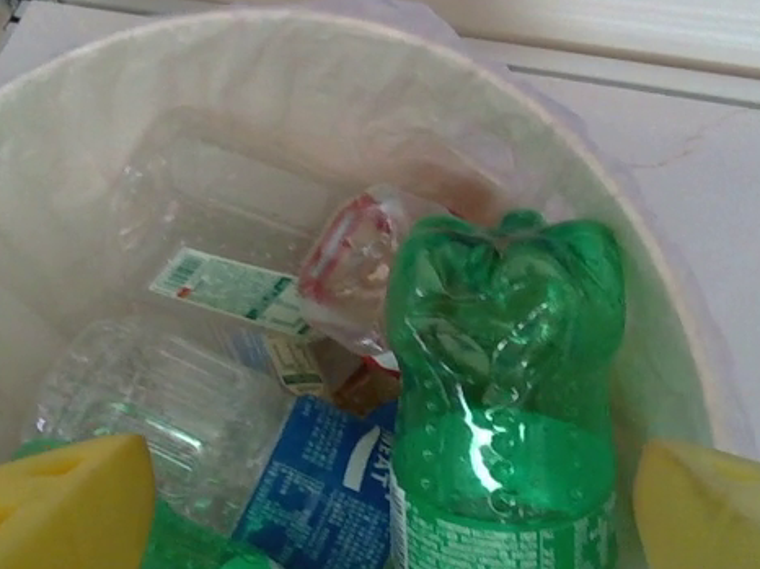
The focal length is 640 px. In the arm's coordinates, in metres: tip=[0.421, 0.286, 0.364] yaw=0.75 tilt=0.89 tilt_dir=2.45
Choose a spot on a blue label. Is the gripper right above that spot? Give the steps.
Blue label: pixel (317, 493)
Where the gripper would land: (438, 487)
Gap right in the image ≈ -0.042 m
Gap up in the image ≈ 0.000 m
Image right, in the arm's axes = (cos(yaw), sin(yaw)) = (cos(0.75), sin(0.75)) = (0.732, 0.682)
Image up, in the arm's axes = (-sin(yaw), cos(yaw)) = (-0.682, 0.732)
Move = gap right · image right + gap up · image up = -0.042 · (0.732, 0.682) + 0.000 · (-0.682, 0.732) = (-0.031, -0.029) m
Goal = tip + move = (0.421, 0.286) + (-0.031, -0.029) = (0.390, 0.257) m
Distance to move = √((-0.031)² + (-0.029)²) = 0.042 m
Lined up (within 0.02 m)? 0.042 ≥ 0.02, so no
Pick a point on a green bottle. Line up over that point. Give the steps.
Green bottle: pixel (506, 401)
Where the gripper would land: (438, 487)
Gap right in the image ≈ 0.018 m
Gap up in the image ≈ 0.019 m
Image right, in the arm's axes = (cos(yaw), sin(yaw)) = (cos(0.75), sin(0.75)) = (0.732, 0.682)
Image up, in the arm's axes = (-sin(yaw), cos(yaw)) = (-0.682, 0.732)
Move = gap right · image right + gap up · image up = 0.018 · (0.732, 0.682) + 0.019 · (-0.682, 0.732) = (0.000, 0.026) m
Goal = tip + move = (0.421, 0.286) + (0.000, 0.026) = (0.421, 0.312) m
Distance to move = √(0.000² + 0.026²) = 0.026 m
Lined up to begin with (within 0.02 m)? 0.026 ≥ 0.02, so no
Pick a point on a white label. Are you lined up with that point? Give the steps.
White label: pixel (219, 286)
Where the gripper would land: (438, 487)
Gap right in the image ≈ -0.089 m
Gap up in the image ≈ 0.076 m
Image right, in the arm's axes = (cos(yaw), sin(yaw)) = (cos(0.75), sin(0.75)) = (0.732, 0.682)
Image up, in the arm's axes = (-sin(yaw), cos(yaw)) = (-0.682, 0.732)
Move = gap right · image right + gap up · image up = -0.089 · (0.732, 0.682) + 0.076 · (-0.682, 0.732) = (-0.117, -0.005) m
Goal = tip + move = (0.421, 0.286) + (-0.117, -0.005) = (0.304, 0.281) m
Distance to move = √((-0.117)² + (-0.005)²) = 0.117 m
Lined up (within 0.02 m)? 0.117 ≥ 0.02, so no
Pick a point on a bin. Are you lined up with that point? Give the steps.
Bin: pixel (64, 175)
Where the gripper would land: (438, 487)
Gap right in the image ≈ -0.135 m
Gap up in the image ≈ 0.106 m
Image right, in the arm's axes = (cos(yaw), sin(yaw)) = (cos(0.75), sin(0.75)) = (0.732, 0.682)
Image up, in the arm's axes = (-sin(yaw), cos(yaw)) = (-0.682, 0.732)
Move = gap right · image right + gap up · image up = -0.135 · (0.732, 0.682) + 0.106 · (-0.682, 0.732) = (-0.171, -0.014) m
Goal = tip + move = (0.421, 0.286) + (-0.171, -0.014) = (0.250, 0.272) m
Distance to move = √((-0.171)² + (-0.014)²) = 0.172 m
Lined up (within 0.02 m)? 0.172 ≥ 0.02, so no
